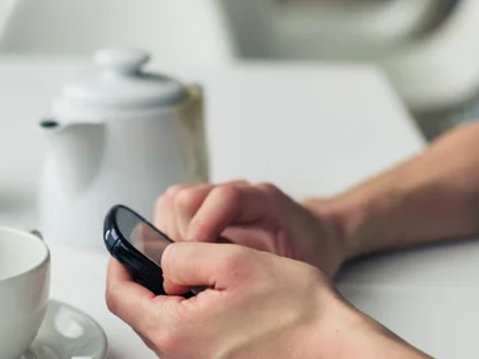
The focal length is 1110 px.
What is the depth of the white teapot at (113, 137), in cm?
89.7
